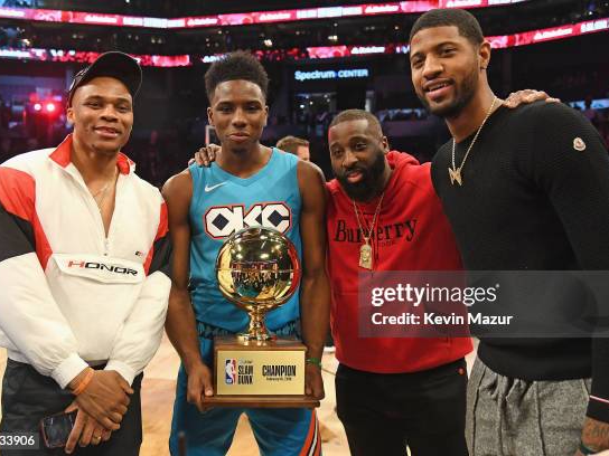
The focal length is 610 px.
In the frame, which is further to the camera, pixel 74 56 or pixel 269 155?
pixel 74 56

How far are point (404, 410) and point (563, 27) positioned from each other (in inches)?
683

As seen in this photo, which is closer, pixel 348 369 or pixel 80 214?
pixel 80 214

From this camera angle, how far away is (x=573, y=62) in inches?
680

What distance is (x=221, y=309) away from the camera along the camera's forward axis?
206 cm

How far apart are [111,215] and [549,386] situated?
1210 mm

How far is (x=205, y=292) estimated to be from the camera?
207cm

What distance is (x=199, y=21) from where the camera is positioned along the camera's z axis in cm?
2003

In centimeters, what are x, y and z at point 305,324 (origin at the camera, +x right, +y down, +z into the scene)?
(0, 32, 200)

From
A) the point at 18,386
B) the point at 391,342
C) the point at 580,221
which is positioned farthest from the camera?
the point at 391,342

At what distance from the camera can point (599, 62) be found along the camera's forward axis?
16668 mm

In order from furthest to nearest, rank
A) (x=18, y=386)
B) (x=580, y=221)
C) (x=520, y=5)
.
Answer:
(x=520, y=5)
(x=18, y=386)
(x=580, y=221)

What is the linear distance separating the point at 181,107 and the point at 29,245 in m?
19.8

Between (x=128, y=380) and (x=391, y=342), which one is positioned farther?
(x=391, y=342)

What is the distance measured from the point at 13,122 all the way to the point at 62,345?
766 inches

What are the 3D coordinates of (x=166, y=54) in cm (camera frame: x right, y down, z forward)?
(-464, -585, 2033)

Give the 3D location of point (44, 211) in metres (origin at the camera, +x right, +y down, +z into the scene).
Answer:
(-0.69, -0.04, 1.60)

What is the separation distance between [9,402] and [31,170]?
0.62 meters

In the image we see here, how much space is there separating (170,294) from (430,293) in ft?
2.75

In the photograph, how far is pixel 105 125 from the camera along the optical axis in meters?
1.70

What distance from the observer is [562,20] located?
16.7 meters

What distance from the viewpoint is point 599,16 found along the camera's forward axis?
1555 cm

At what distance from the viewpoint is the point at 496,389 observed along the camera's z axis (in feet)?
4.66
